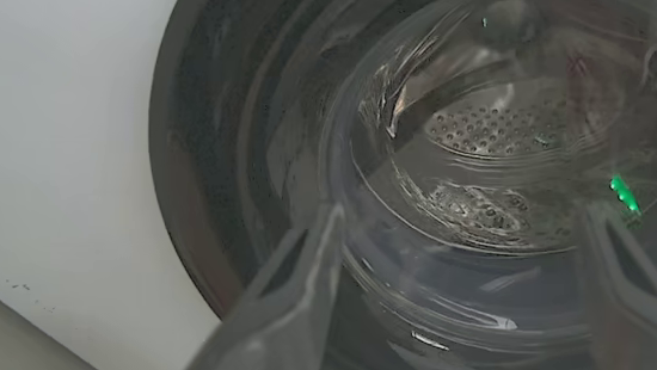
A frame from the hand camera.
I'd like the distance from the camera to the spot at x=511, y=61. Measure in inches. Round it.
It's roughly 15 in from the lens.
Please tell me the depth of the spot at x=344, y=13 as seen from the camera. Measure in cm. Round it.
I'd say 34 cm.
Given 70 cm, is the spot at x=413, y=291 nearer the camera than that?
Yep.
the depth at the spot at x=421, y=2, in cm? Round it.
The spot at x=421, y=2 sits about 34 cm away.
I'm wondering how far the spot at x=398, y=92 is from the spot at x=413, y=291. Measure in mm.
Around 173 mm.
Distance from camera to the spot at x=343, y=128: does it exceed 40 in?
Nope.
